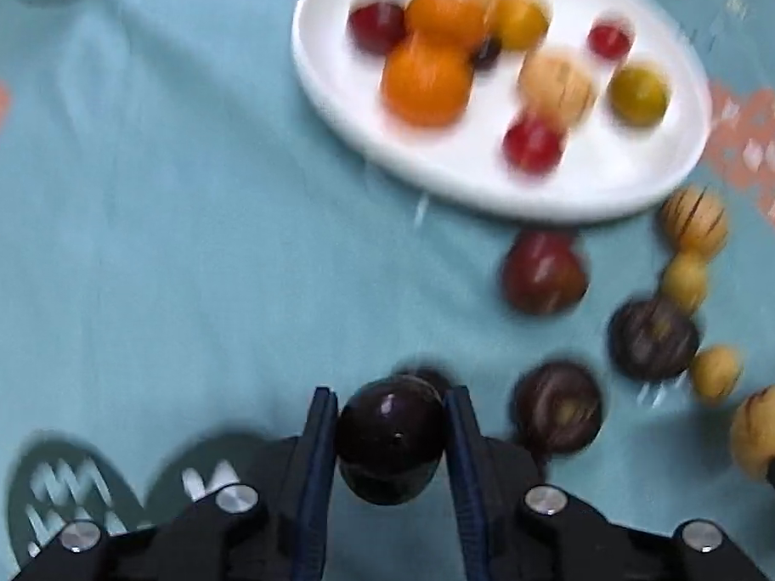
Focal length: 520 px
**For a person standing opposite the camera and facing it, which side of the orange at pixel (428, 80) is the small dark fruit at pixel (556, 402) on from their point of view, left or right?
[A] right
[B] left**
[B]

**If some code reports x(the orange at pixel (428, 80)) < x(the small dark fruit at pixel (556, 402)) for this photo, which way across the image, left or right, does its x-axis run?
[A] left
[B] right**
[B]

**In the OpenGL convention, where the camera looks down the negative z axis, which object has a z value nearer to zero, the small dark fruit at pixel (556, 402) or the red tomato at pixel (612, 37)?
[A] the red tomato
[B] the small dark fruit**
[B]

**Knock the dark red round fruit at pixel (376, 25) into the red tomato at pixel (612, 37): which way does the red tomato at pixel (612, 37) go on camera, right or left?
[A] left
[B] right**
[B]

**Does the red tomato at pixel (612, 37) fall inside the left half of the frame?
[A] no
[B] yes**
[A]

